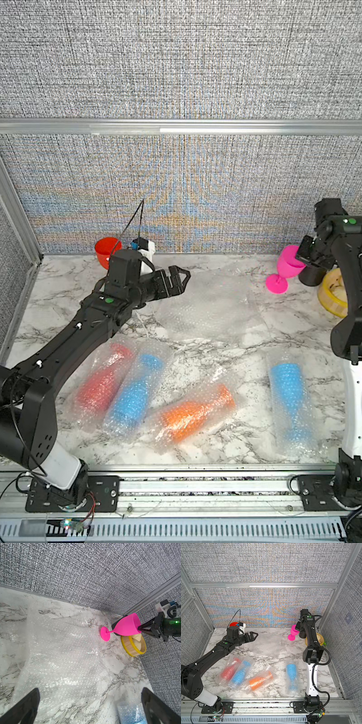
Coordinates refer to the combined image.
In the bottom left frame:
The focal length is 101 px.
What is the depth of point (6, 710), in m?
0.218
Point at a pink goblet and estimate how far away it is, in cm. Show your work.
Location: (126, 626)
Edge pixels: (100, 632), (140, 622)
Span in pixels = √((140 - 100)² + (632 - 622)²) = 41 px
Real span ≈ 18.6 cm
Depth = focal length · real span / span in pixels = 101 · 18.6 / 41 = 45.8 cm
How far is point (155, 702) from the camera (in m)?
0.075
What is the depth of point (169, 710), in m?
0.068
